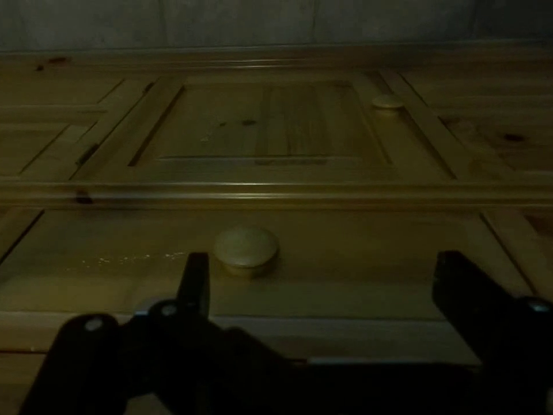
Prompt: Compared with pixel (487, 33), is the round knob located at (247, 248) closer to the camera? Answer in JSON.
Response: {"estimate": true}

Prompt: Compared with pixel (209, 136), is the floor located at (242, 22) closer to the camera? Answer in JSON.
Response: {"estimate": false}

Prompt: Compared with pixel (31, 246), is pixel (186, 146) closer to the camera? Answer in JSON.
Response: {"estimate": false}

